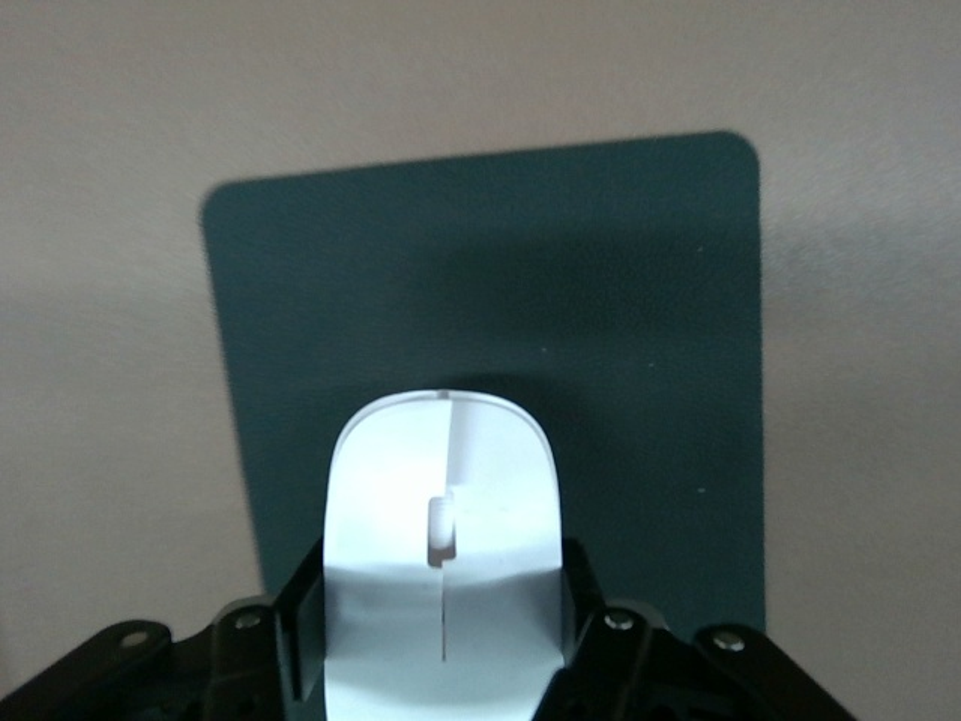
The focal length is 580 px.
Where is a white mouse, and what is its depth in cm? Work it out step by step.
Pixel: (442, 524)
Endpoints: (325, 557), (560, 554)
Apparent size = √((560 - 325)² + (557 - 554)²) = 235 px
Physical size ≈ 5.3 cm
Distance = focal length · physical size / apparent size = 580 · 5.3 / 235 = 13.1 cm
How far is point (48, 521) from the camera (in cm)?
18.8
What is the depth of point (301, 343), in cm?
17.6
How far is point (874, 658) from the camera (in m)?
0.192
